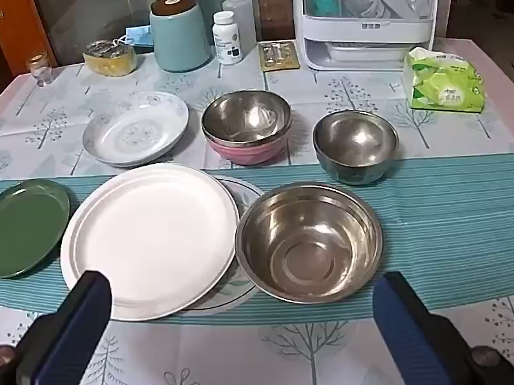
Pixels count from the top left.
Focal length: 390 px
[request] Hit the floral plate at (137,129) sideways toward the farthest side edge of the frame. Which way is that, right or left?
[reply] right
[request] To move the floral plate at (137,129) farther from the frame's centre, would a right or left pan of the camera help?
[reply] right
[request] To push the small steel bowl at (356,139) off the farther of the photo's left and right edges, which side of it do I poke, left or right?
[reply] right
